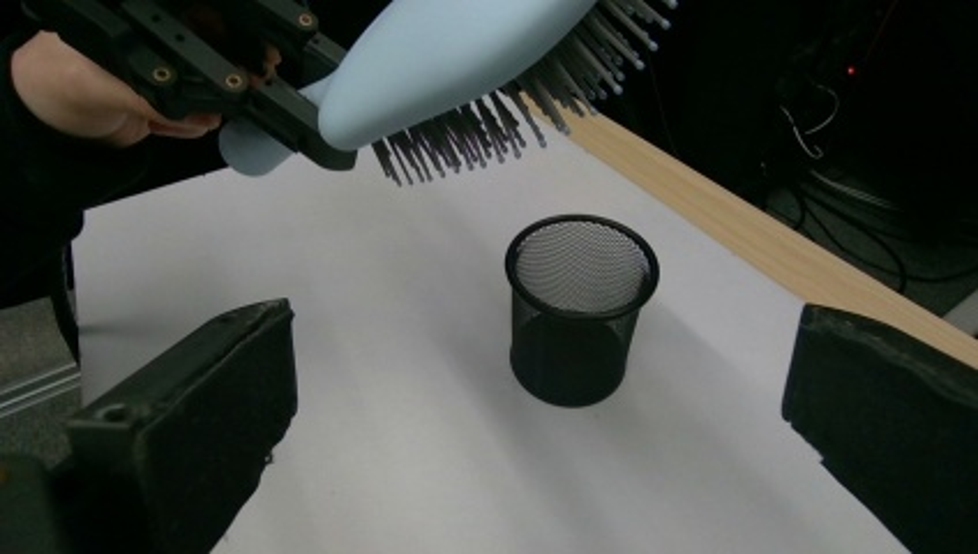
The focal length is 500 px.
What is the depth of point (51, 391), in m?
1.180
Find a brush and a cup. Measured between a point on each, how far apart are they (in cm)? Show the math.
Brush: at (444, 68), depth ≈ 13.3 cm
Cup: at (582, 264), depth ≈ 33.3 cm
Offset across the image ≈ 8.8 cm
Depth offset = 33.3 - 13.3 = 20.0 cm
Distance = √(offset across the image² + depth offset²) = √(8.8² + 20.0²) = 21.9 cm
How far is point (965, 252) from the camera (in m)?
1.379
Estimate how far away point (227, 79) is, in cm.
18.0
